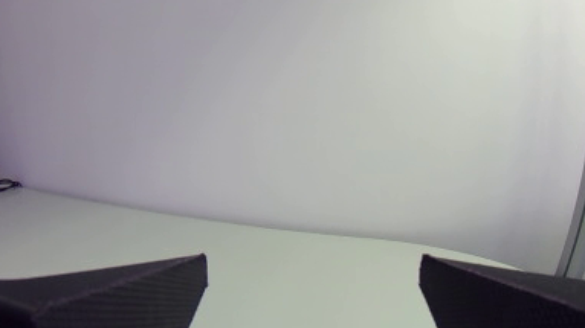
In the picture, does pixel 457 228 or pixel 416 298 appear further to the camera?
pixel 457 228

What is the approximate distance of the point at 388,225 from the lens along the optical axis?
2.646ft

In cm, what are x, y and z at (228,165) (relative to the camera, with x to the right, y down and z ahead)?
(-15.2, 0.3, 81.7)

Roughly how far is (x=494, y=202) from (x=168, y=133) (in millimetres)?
829

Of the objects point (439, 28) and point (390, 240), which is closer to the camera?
point (439, 28)

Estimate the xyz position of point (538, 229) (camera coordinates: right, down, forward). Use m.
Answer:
(0.668, 0.177, 0.765)

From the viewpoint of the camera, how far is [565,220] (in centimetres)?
75.1

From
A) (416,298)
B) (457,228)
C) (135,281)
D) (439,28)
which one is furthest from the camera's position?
(457,228)

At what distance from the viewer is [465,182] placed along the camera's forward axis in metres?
0.766

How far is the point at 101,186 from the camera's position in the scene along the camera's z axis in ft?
2.845

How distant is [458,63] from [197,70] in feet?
1.992

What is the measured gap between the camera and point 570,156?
28.19 inches

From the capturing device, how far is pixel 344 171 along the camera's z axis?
2.598 ft

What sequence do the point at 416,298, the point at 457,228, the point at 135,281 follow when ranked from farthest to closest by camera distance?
1. the point at 457,228
2. the point at 416,298
3. the point at 135,281

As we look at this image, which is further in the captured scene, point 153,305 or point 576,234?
point 576,234

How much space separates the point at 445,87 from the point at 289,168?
1.336ft

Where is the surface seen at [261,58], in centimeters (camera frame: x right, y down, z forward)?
(-7.1, -23.7, 75.9)

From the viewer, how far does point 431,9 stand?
2.281ft

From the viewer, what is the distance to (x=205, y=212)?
847mm

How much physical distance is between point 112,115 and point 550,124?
3.734 ft

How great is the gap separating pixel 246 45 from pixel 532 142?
0.739 meters

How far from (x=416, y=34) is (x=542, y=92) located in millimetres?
367

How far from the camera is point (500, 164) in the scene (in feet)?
2.451
